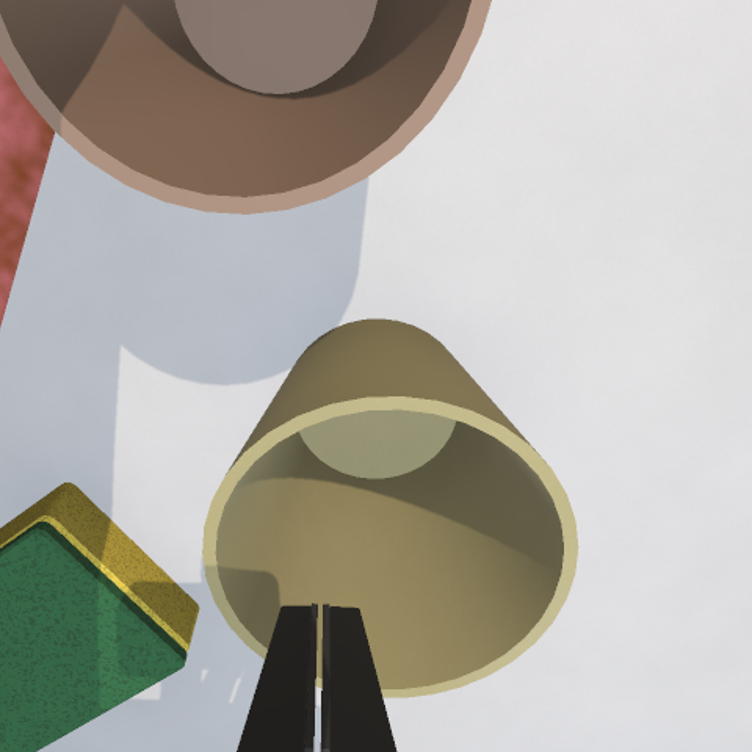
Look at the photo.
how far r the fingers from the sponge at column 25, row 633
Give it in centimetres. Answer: about 15.0 cm
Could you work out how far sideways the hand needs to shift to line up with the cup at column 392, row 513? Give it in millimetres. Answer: right: 22 mm
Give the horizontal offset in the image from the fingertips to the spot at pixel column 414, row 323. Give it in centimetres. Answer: right: 2.7 cm
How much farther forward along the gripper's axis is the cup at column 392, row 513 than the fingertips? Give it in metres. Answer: about 0.090 m
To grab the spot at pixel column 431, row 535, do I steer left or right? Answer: right
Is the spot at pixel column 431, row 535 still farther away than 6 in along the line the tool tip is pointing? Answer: no
